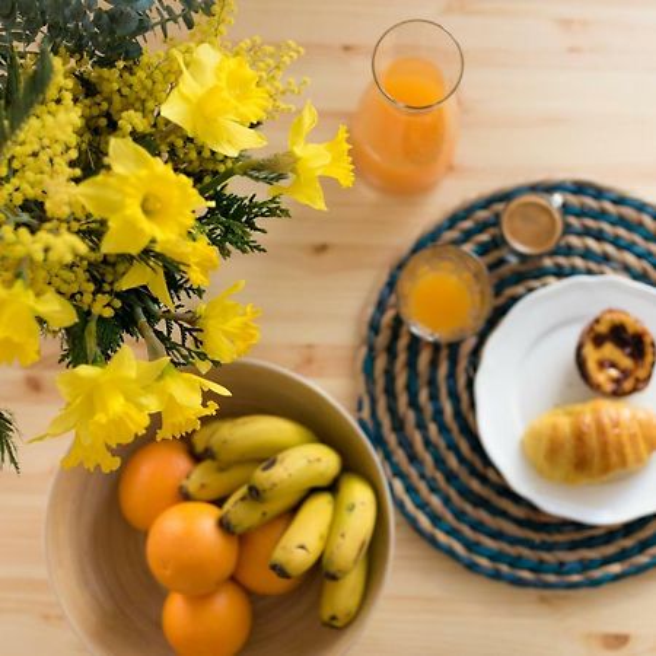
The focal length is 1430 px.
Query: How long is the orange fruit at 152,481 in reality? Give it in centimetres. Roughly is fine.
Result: The overall length of the orange fruit at 152,481 works out to 8 cm.
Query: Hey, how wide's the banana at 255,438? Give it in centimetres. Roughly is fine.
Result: Measured across, the banana at 255,438 comes to 4 cm.
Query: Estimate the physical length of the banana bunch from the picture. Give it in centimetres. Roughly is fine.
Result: The overall length of the banana bunch works out to 18 cm.
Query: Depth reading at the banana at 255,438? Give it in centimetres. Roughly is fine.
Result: The distance between the lens and the banana at 255,438 is 116 cm.
